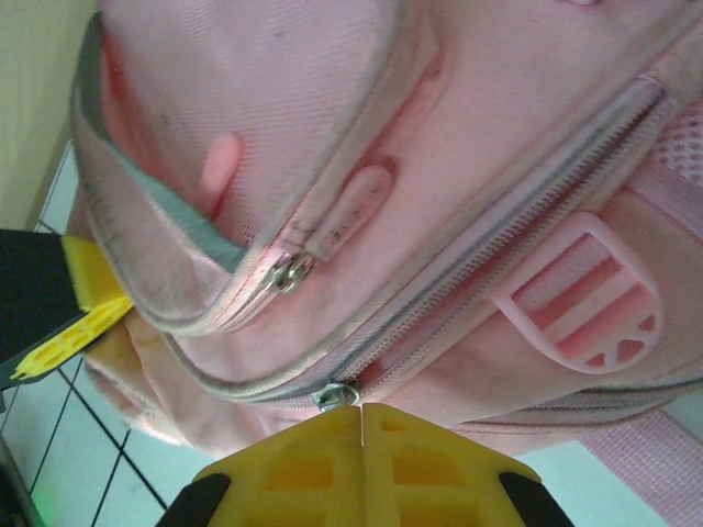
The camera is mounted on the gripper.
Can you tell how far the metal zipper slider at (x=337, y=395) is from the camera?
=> Roughly 122 millimetres
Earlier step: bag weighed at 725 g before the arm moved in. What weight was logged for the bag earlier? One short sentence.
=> The bag was logged at 725 g.
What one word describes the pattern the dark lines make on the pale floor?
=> grid
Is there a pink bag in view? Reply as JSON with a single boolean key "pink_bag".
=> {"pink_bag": true}
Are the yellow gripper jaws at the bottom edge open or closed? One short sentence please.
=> The gripper is closed.
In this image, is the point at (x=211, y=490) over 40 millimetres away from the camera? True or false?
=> True
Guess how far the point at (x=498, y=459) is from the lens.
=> Roughly 66 millimetres
